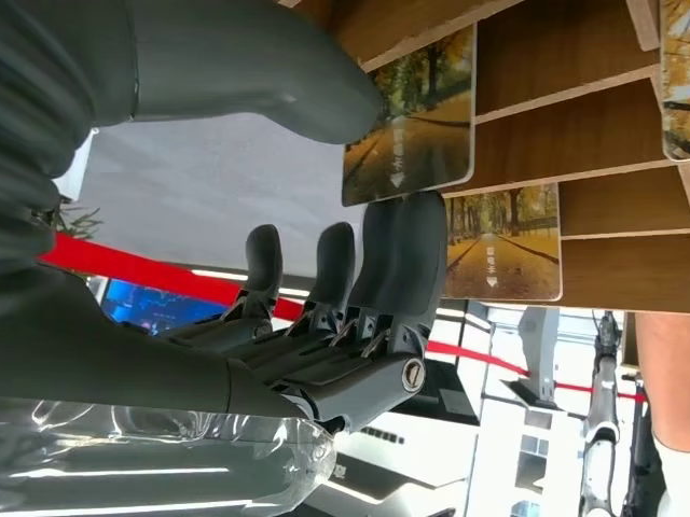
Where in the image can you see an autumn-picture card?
[409,117]

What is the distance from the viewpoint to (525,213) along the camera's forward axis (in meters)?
0.154

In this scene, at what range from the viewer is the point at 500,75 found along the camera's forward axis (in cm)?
12.5

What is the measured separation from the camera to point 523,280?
0.505 ft

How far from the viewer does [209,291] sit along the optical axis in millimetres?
839
